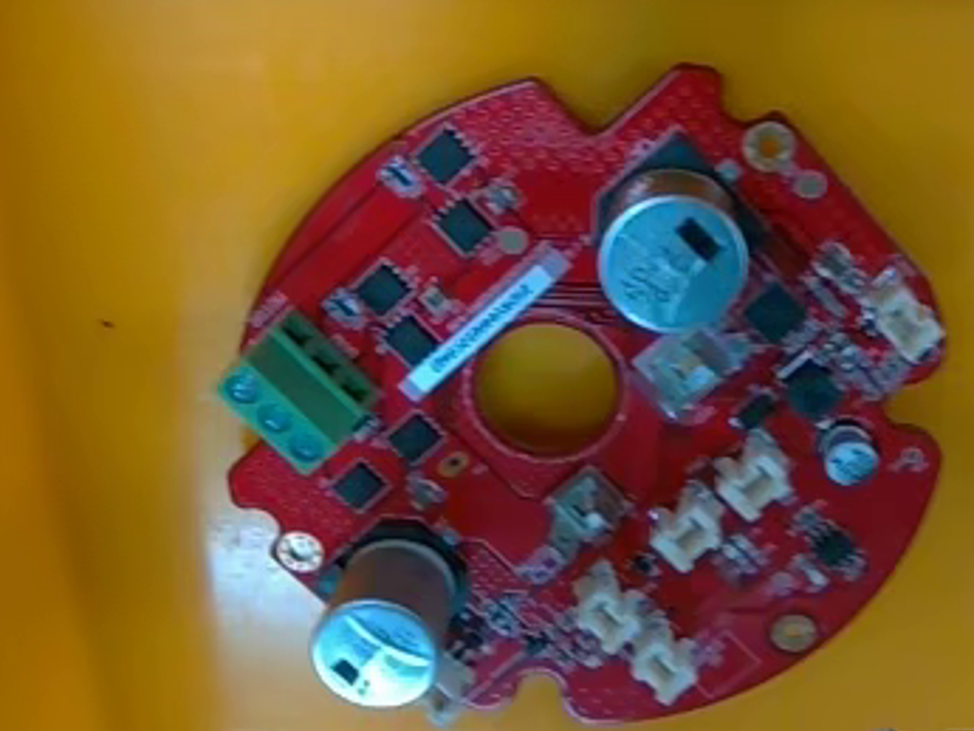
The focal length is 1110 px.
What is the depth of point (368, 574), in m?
0.143
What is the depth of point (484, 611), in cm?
15.6
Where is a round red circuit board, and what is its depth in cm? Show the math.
Location: (416, 261)
Endpoints: (372, 152), (807, 653)
Size in the image = sqrt((807 - 372)^2 + (653 - 152)^2) = 663 px
Real size: about 9.2 cm
Depth = focal length * real size / size in the image = 1110 * 9.2 / 663 = 15.4 cm
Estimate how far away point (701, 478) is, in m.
0.150
